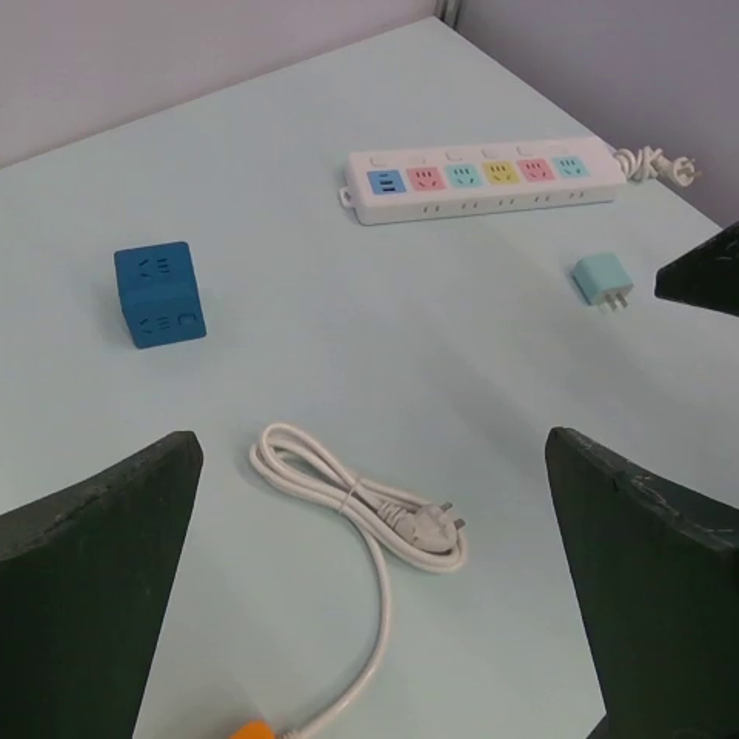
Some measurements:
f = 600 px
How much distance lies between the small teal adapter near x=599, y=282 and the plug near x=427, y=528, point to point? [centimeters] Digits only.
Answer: 31.6
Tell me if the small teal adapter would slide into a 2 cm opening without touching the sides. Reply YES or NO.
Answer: NO
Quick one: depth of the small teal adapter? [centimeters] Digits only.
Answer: 58.9
